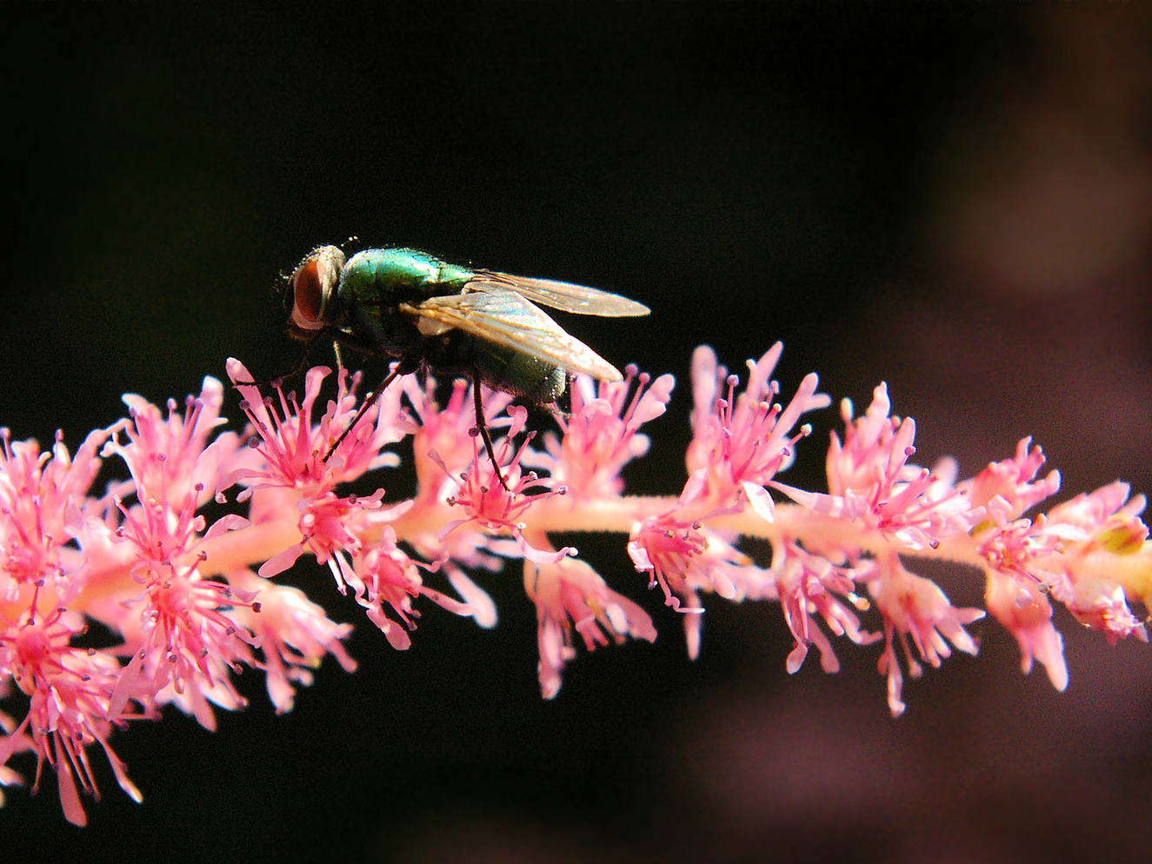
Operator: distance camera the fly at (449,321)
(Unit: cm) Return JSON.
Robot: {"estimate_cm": 2.9}
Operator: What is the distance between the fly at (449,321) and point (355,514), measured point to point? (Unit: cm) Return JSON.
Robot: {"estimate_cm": 0.6}
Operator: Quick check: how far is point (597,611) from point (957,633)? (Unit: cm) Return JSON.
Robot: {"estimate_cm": 1.0}
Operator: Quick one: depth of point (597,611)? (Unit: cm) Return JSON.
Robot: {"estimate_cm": 3.1}
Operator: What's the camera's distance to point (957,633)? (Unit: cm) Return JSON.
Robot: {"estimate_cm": 2.8}
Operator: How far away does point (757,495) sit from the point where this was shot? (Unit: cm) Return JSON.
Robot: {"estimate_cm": 2.8}
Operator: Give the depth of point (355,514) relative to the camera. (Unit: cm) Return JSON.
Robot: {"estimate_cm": 2.9}
